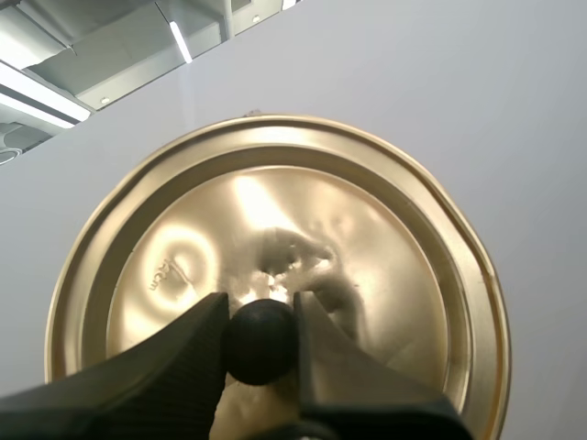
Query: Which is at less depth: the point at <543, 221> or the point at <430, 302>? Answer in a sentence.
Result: The point at <430, 302> is nearer the lens.
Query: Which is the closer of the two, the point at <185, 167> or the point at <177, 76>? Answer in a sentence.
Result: Pretty sure it's the point at <185, 167>.
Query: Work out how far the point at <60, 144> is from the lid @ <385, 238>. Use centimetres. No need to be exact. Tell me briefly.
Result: ~34 cm
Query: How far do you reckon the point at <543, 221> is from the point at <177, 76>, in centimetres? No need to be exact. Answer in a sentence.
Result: It comes to 40 cm.
